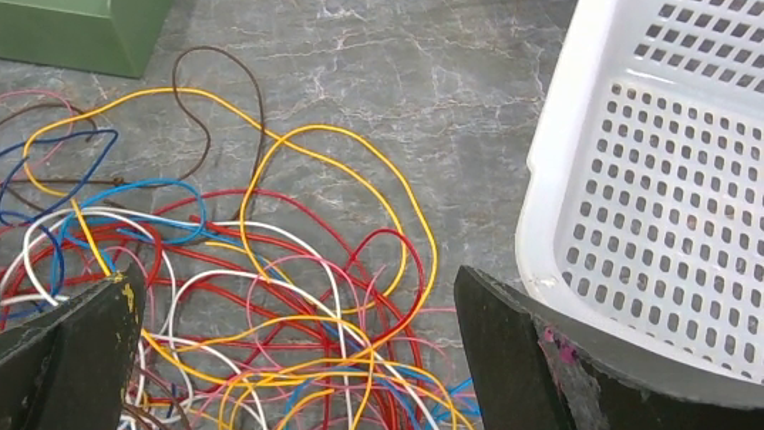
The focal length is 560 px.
**Scanning sideways across the image, starting from which edge, right or left, would the white basket at column 642, row 224 turn up later?**
left

**Drag the white basket at column 642, row 224 horizontally toward the nearest side edge of the frame. Which of its sides is at the front, right or left?**
right

